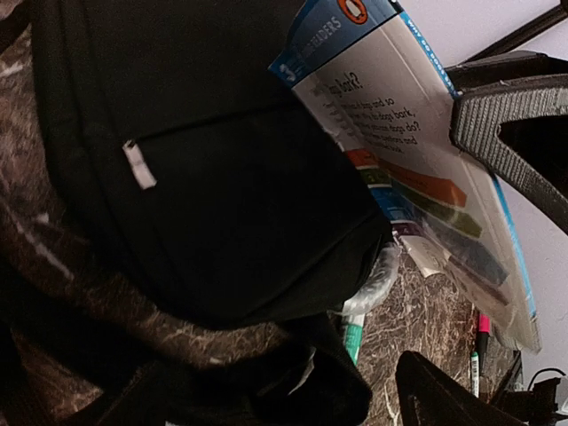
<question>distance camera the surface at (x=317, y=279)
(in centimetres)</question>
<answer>16.7 cm</answer>
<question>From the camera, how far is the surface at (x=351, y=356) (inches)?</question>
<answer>8.7 in</answer>
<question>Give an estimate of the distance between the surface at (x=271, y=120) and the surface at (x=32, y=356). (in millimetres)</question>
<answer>208 mm</answer>
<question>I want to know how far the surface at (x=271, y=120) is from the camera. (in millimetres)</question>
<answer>193 mm</answer>
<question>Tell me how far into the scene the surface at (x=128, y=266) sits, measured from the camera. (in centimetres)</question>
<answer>12.7 cm</answer>
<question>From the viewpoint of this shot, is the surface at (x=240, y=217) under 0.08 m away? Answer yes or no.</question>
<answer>no</answer>
